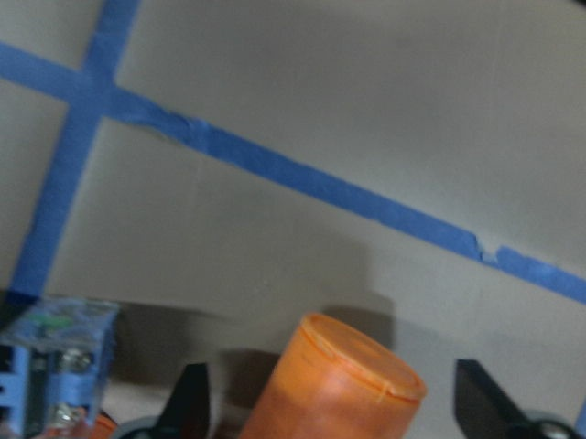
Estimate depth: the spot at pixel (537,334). Approximately 19.3 centimetres.
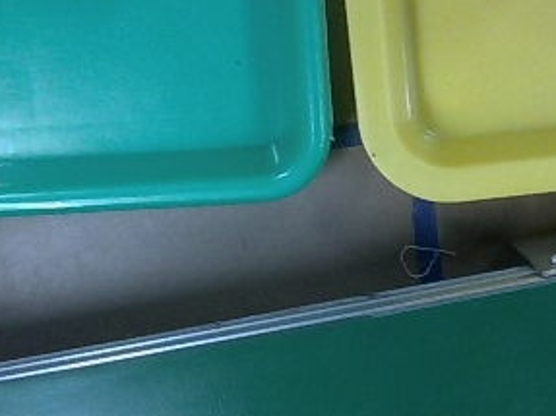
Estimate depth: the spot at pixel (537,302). Approximately 32.6 centimetres.
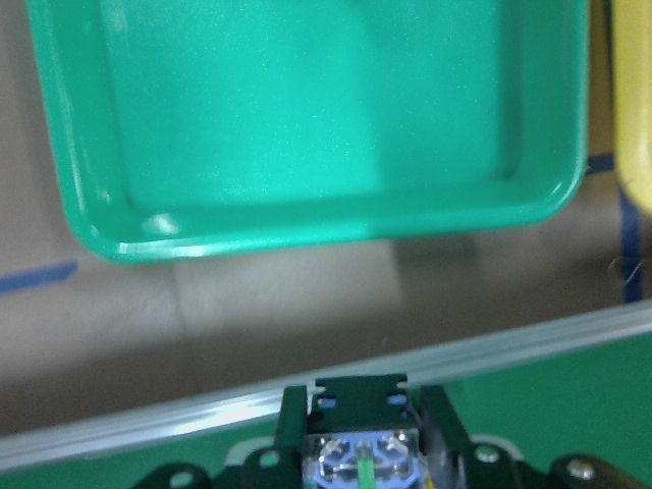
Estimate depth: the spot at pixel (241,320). Approximately 26.7 centimetres.
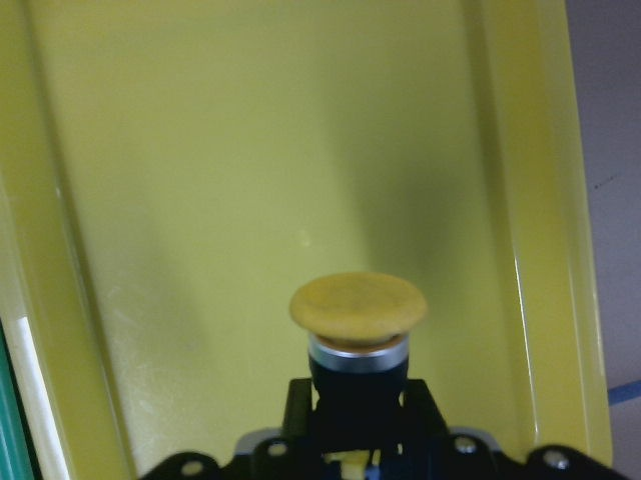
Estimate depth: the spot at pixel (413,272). Approximately 24.0 centimetres.
